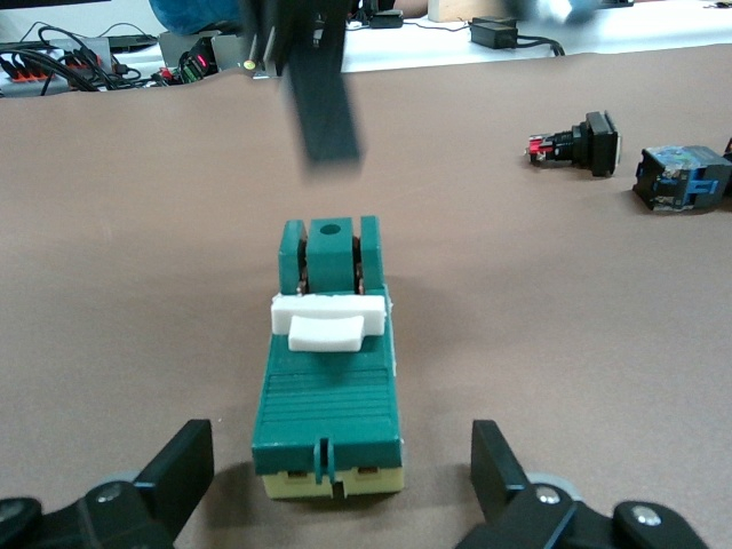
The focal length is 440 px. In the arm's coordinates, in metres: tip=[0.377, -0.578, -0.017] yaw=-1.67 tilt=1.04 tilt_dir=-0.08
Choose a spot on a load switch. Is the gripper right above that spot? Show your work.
Load switch: pixel (328, 378)
Where the gripper would land: (341, 447)
Gap right in the image ~ -0.001 m
Gap up in the image ~ 0.000 m
Image right, in the arm's axes = (cos(yaw), sin(yaw)) = (cos(-1.67), sin(-1.67)) = (-0.099, -0.995)
Image up, in the arm's axes = (-sin(yaw), cos(yaw)) = (0.995, -0.099)
Move = gap right * image right + gap up * image up = -0.001 * (-0.099, -0.995) + 0.000 * (0.995, -0.099) = (0.000, 0.001) m
Goal = tip + move = (0.377, -0.578) + (0.000, 0.001) = (0.377, -0.577) m
Length of the move = sqrt(0.000**2 + 0.001**2) = 0.001 m
Lined up (within 0.02 m)? 0.001 < 0.02, so yes
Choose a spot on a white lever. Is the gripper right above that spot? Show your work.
White lever: pixel (326, 320)
Where the gripper would land: (341, 447)
Gap right in the image ~ -0.002 m
Gap up in the image ~ 0.020 m
Image right, in the arm's axes = (cos(yaw), sin(yaw)) = (cos(-1.67), sin(-1.67)) = (-0.099, -0.995)
Image up, in the arm's axes = (-sin(yaw), cos(yaw)) = (0.995, -0.099)
Move = gap right * image right + gap up * image up = -0.002 * (-0.099, -0.995) + 0.020 * (0.995, -0.099) = (0.020, 0.000) m
Goal = tip + move = (0.377, -0.578) + (0.020, 0.000) = (0.397, -0.578) m
Length of the move = sqrt(0.020**2 + 0.000**2) = 0.02000 m
Lined up (within 0.02 m)? 0.02000 >= 0.02, so no
